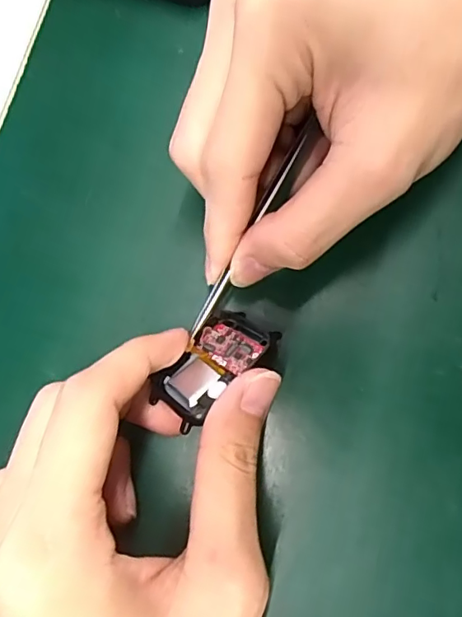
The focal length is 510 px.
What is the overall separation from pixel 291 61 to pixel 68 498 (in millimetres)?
137

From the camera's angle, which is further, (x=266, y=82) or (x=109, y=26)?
(x=109, y=26)

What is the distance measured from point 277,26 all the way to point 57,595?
161mm

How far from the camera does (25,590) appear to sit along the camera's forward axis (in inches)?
5.13

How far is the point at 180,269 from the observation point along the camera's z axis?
219mm

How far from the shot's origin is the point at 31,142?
9.13 inches

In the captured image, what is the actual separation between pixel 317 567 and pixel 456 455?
0.220ft

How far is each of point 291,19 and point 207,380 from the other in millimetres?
120

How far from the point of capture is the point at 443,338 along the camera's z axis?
20.4cm

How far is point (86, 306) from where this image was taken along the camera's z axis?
0.719 ft

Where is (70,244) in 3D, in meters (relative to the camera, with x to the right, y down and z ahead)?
(-0.069, -0.028, 0.223)

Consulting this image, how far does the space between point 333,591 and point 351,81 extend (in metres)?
0.177

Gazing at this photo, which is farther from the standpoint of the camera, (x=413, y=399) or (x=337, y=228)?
(x=413, y=399)

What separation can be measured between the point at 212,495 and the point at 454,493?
0.313 feet

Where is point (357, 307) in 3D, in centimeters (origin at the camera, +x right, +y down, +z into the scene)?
(5.2, 0.0, 21.0)

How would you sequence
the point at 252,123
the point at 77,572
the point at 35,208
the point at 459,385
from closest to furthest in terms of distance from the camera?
1. the point at 77,572
2. the point at 252,123
3. the point at 459,385
4. the point at 35,208

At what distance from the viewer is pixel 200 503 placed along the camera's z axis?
0.160m

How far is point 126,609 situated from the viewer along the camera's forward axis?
139 mm

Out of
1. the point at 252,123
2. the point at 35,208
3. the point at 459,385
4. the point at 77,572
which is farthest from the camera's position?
the point at 35,208

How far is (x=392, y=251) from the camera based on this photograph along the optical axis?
209mm

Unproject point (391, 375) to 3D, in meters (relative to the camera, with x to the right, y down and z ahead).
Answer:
(0.065, 0.027, 0.205)

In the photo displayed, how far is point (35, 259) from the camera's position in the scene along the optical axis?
22.3 cm

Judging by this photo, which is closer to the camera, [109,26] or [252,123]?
[252,123]
